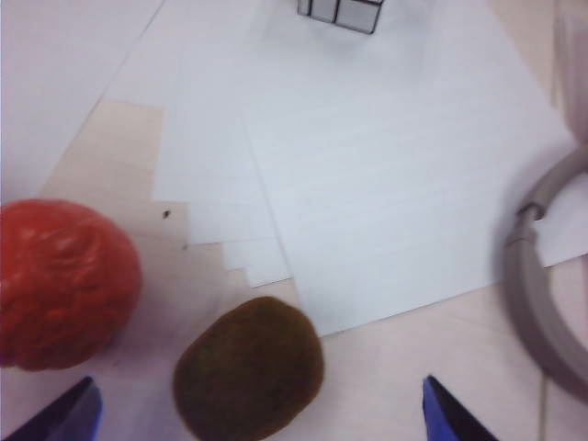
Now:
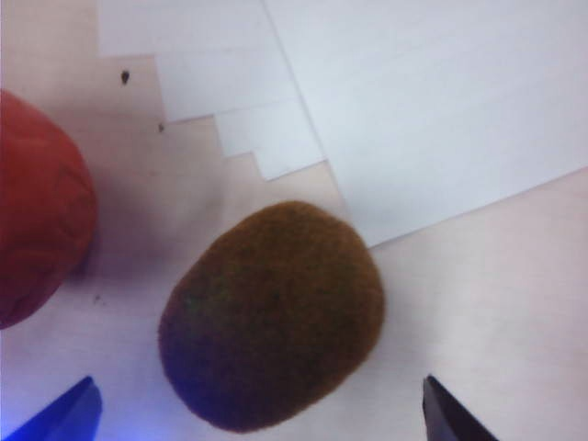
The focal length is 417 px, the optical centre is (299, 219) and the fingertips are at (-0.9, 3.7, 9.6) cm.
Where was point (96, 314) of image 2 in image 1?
[113, 377]
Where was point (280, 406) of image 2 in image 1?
[255, 425]
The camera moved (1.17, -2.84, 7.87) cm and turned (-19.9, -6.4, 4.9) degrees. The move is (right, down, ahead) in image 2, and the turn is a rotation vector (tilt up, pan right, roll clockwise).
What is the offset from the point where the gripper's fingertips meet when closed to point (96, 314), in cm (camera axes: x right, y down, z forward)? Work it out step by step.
In image 1: (113, 377)
Lens distortion: small
Without the rotation = (113, 377) rotated by (19.9, 6.4, -4.9) degrees = (184, 234)
Parallax in x = 184 − 96 = 88 px
Pixels from centre = 184 − 299 = -115 px
Depth = (focal length × move right − pixels from centre × move ahead) ÷ parallax = (417 × 1.17 − (-115) × 7.87) ÷ 88 = (487.89 − (-905.05)) ÷ 88 = 1392.94 ÷ 88 = 15.8 cm
Right of the camera = (x − centre x) × depth ÷ focal length = (96 − 299) × 15.8 ÷ 417 = -7.7 cm
Down from the camera = (y − centre y) × depth ÷ focal length = (314 − 219) × 15.8 ÷ 417 = 3.6 cm
From the fingertips = (right, down, depth) − fingertips = (-7.7, 3.6, 15.8) − (-0.9, 3.7, 9.6) = (-6.8, -0.1, 6.2) cm
Would closing now pinch that exact spot? no
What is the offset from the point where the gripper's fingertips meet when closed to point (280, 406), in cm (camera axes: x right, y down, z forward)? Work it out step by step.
In image 1: (255, 425)
Lens distortion: small
Without the rotation = (255, 425) rotated by (19.9, 6.4, -4.9) degrees = (314, 266)
Parallax in y = 266 − 406 = -140 px
Pixels from centre = 266 − 219 = 47 px
Depth = (focal length × move down − pixels from centre × move ahead) ÷ parallax = (417 × (-2.84) − 47 × 7.87) ÷ (-140) = (-1184.28 − 369.89) ÷ (-140) = -1554.17 ÷ (-140) = 11.1 cm
Right of the camera = (x − centre x) × depth ÷ focal length = (280 − 299) × 11.1 ÷ 417 = -0.5 cm
Down from the camera = (y − centre y) × depth ÷ focal length = (406 − 219) × 11.1 ÷ 417 = 5.0 cm
From the fingertips = (right, down, depth) − fingertips = (-0.5, 5.0, 11.1) − (-0.9, 3.7, 9.6) = (0.4, 1.3, 1.5) cm
Would closing now pinch that exact spot? no
